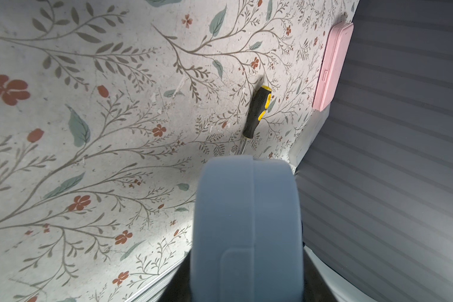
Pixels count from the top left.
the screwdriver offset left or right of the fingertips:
1.0 inches right
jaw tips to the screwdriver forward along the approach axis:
9.2 inches
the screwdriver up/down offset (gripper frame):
0.2 inches up
